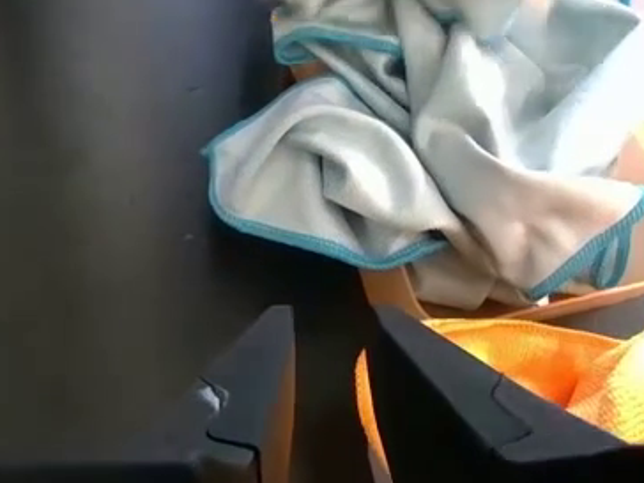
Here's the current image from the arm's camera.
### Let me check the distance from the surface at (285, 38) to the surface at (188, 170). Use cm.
10.2

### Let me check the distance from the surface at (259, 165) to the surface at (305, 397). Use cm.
12.3

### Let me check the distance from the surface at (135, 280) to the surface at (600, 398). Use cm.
23.1

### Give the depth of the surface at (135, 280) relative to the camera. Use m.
0.311

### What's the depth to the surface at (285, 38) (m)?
0.298

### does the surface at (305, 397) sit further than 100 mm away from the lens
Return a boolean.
true

